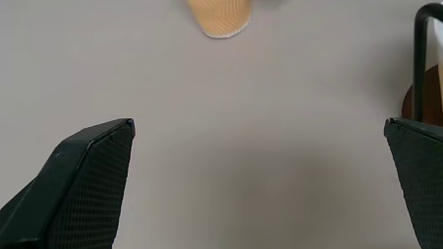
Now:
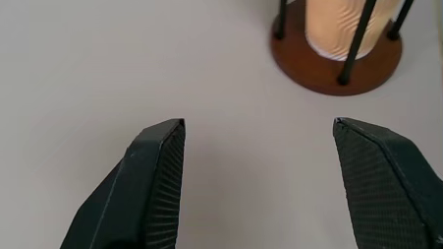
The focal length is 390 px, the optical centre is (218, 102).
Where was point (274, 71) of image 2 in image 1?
hidden
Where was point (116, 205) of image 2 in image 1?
on the gripper
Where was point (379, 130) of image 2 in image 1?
on the gripper
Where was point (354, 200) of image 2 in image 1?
on the gripper
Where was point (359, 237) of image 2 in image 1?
on the gripper
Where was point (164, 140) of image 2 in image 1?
on the gripper
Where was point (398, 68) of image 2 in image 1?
out of view
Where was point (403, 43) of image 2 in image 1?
out of view
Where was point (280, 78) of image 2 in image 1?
hidden
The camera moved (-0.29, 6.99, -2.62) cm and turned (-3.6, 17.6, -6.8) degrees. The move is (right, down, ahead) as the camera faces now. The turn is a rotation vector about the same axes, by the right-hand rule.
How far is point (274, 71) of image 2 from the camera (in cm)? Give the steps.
Same point in image 1: hidden, so can't triangulate
Depth by eye ≈ 30.2 cm
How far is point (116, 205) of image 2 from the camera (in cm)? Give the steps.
Same point in image 1: it moves with the camera, so can't triangulate
Depth by eye ≈ 6.5 cm
